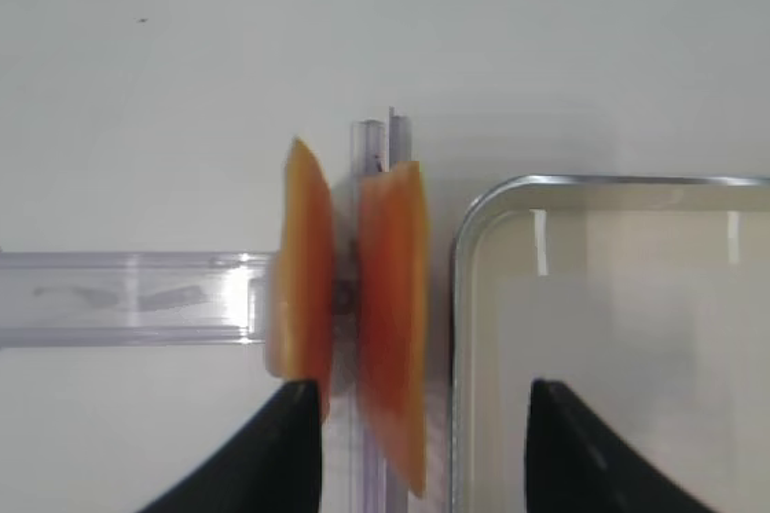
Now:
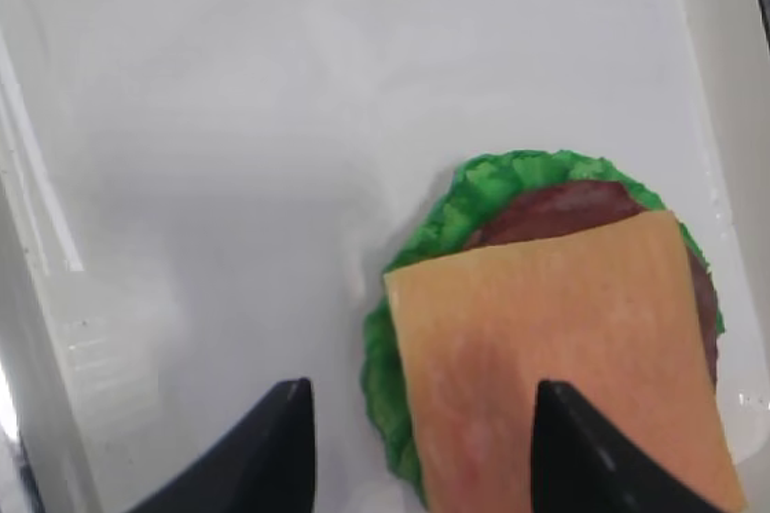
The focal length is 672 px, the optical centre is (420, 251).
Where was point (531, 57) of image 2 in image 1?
out of view
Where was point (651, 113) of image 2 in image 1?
out of view
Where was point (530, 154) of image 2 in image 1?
out of view
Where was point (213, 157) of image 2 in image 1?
out of view
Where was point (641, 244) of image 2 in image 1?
out of view
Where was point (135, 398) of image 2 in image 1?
out of view
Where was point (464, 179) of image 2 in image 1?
out of view
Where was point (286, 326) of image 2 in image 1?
out of view
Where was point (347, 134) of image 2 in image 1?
out of view
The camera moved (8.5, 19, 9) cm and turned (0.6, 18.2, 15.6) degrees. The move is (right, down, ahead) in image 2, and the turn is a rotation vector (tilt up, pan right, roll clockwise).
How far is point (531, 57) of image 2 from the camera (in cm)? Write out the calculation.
Same point in image 1: out of view, so can't triangulate
Depth ≈ 22.3 cm
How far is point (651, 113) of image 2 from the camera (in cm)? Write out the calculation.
Same point in image 1: out of view, so can't triangulate
Depth ≈ 23.9 cm
